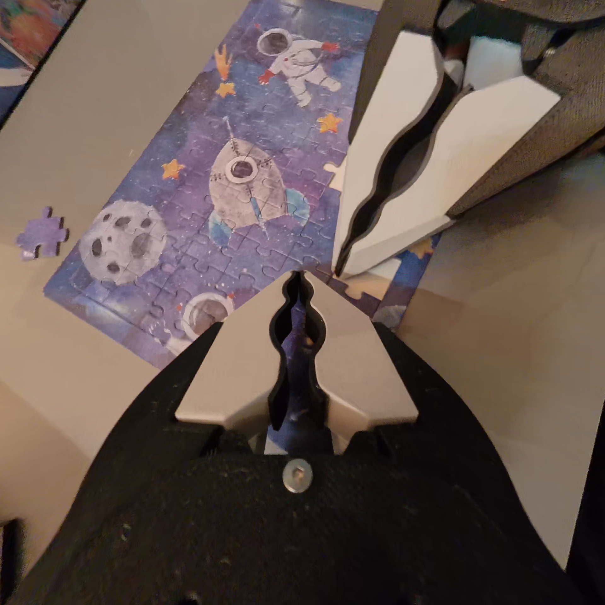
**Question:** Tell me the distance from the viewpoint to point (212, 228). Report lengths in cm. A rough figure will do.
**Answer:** 17 centimetres

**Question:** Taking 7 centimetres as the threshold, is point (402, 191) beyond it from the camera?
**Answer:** Yes

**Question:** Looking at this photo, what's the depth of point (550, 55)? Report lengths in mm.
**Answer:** 72 millimetres

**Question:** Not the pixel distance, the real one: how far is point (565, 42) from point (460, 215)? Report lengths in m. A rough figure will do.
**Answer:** 0.05 metres

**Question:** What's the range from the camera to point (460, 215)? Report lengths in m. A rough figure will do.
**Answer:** 0.10 metres

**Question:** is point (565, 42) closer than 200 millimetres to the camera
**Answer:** Yes

